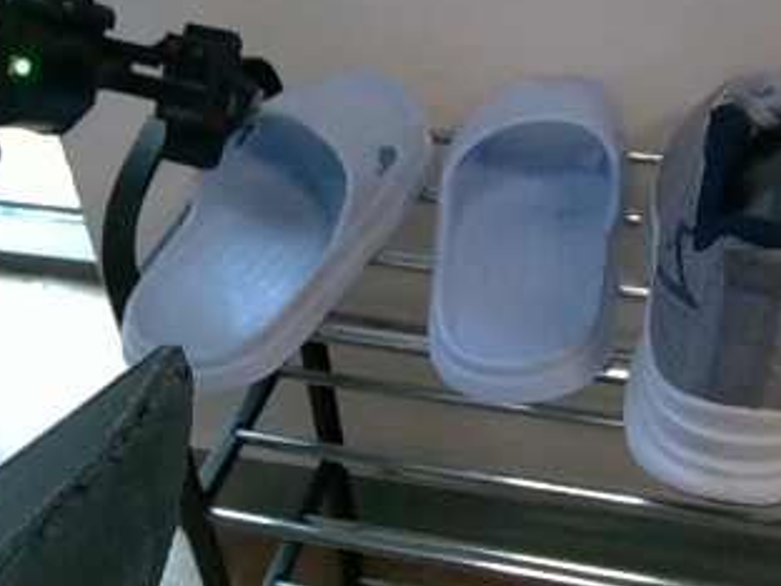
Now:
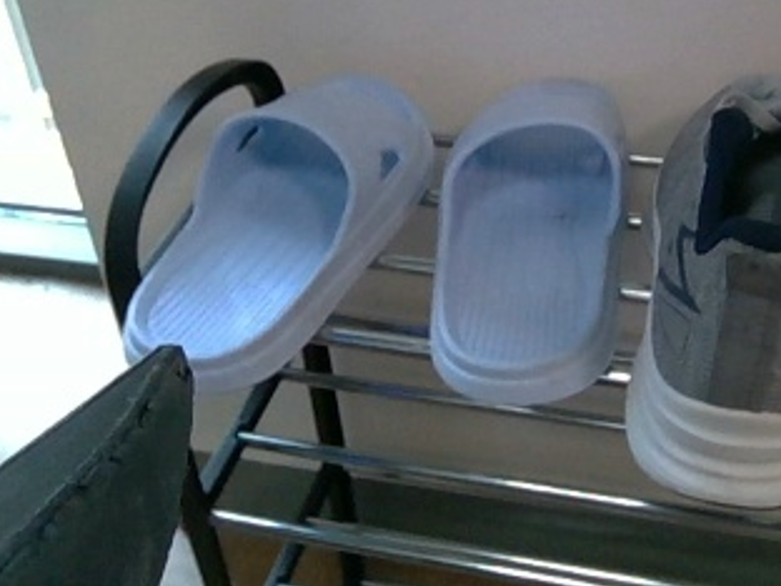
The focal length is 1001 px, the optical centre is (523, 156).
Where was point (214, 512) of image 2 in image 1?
[212, 509]
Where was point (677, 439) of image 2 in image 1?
[675, 436]
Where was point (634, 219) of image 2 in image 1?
[633, 216]
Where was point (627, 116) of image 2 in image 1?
[625, 113]
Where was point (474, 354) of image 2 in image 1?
[472, 351]
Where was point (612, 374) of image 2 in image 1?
[610, 371]
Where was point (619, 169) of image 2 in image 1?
[618, 165]
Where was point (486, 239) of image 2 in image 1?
[485, 236]
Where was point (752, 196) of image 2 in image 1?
[750, 193]
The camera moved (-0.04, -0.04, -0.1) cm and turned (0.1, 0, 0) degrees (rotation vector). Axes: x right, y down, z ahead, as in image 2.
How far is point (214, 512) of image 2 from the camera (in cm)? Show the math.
Match in image 1: (212, 509)
Lens distortion: small
Corrected for the turn = (212, 509) rotated by (-0.1, 0, 0) degrees = (212, 511)
Shift in x = 212 − 214 = -2 px, too small to triangulate
Depth by eye ≈ 60.3 cm
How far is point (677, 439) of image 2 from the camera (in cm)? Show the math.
Match in image 1: (675, 436)
Lens distortion: small
Corrected for the turn = (675, 436) rotated by (-0.1, 0, 0) degrees = (675, 438)
Shift in x = 675 − 677 = -2 px, too small to triangulate
Depth by eye ≈ 37.6 cm
